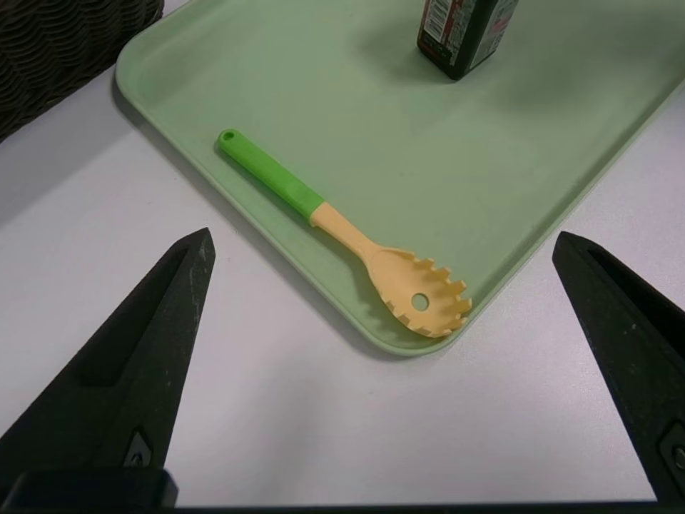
At what distance from the camera does the green handle at (272, 175) appear? I need it in millimeters. Format: JSON
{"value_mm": 263}
Which sits further from the lens, the point at (427, 387) or the point at (290, 91)? Format: JSON
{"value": "point at (290, 91)"}
Who's farther from the camera here, the green tray at (536, 179) or the point at (13, 477)? Format: JSON
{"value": "green tray at (536, 179)"}
The point at (453, 83) is how far from the camera? I need it in millimeters. Format: JSON
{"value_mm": 303}
Say how far the green handle at (272, 175) is from the green tray at (536, 179). I need it in millimeters. Format: JSON
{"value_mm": 160}
Between the point at (7, 229) and the point at (290, 91), what's the distance? I need it in millimeters. Format: JSON
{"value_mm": 185}
depth of the point at (322, 78)
I need it in millimeters. Format: JSON
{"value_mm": 302}
Has the point at (7, 229) got more than 450 mm of space between it and the camera? Format: JSON
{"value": false}
